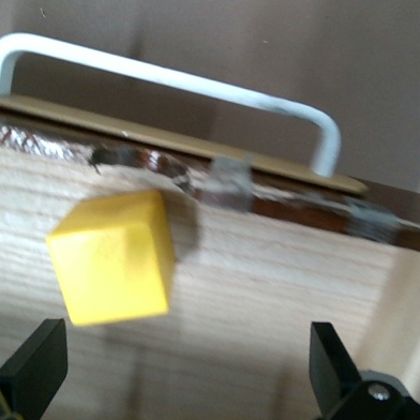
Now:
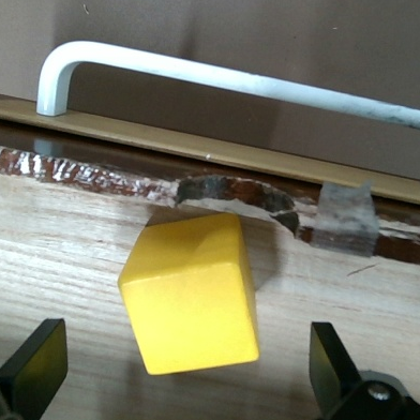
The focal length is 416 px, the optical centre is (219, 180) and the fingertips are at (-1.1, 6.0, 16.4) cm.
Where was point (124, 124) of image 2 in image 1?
[60, 107]
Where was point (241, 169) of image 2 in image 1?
[154, 145]
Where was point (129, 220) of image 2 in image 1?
[65, 195]
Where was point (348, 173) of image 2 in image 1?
[246, 154]
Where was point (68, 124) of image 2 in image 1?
[8, 102]
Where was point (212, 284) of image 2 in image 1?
[127, 242]
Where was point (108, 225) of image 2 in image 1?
[47, 199]
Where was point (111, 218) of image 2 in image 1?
[50, 192]
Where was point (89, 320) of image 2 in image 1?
[27, 288]
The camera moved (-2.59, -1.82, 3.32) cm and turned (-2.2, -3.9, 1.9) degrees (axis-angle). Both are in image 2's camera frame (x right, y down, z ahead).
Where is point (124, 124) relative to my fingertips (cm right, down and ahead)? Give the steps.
Match in image 1: (60, 107)
Lens distortion: small
Corrected for the turn = (60, 107) rotated by (2.2, 3.9, -1.9) degrees = (88, 97)
Disparity in x = 88 − 124 = -36 px
Pixels from centre = 88 − 219 = -131 px
Depth = (focal length × move right − pixels from centre × move ahead) / disparity = (416 × (-2.59) − (-131) × 3.32) / (-36) = (-1077.44 − (-434.92)) / (-36) = -642.52 / (-36) = 17.8 cm
Right of the camera = (x − centre x) × depth / focal length = (124 − 219) × 17.8 / 416 = -4.1 cm
Down from the camera = (y − centre y) × depth / focal length = (124 − 180) × 17.8 / 416 = -2.4 cm
Offset = (right, down, depth) − fingertips = (-4.1, -2.4, 17.8) − (-1.1, 6.0, 16.4) = (-3.0, -8.4, 1.4) cm
Would the fingertips close on that exact spot? no
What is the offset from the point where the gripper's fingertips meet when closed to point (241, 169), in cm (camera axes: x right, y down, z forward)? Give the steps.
Match in image 1: (154, 145)
Lens distortion: small
Corrected for the turn = (154, 145) rotated by (2.2, 3.9, -1.9) degrees = (181, 131)
Disparity in x = 181 − 241 = -60 px
Pixels from centre = 181 − 219 = -38 px
Depth = (focal length × move right − pixels from centre × move ahead) / disparity = (416 × (-2.59) − (-38) × 3.32) / (-60) = (-1077.44 − (-126.16)) / (-60) = -951.28 / (-60) = 15.9 cm
Right of the camera = (x − centre x) × depth / focal length = (241 − 219) × 15.9 / 416 = 0.8 cm
Down from the camera = (y − centre y) × depth / focal length = (169 − 180) × 15.9 / 416 = -0.4 cm
Offset = (right, down, depth) − fingertips = (0.8, -0.4, 15.9) − (-1.1, 6.0, 16.4) = (1.9, -6.4, -0.5) cm
Would the fingertips close on that exact spot? no
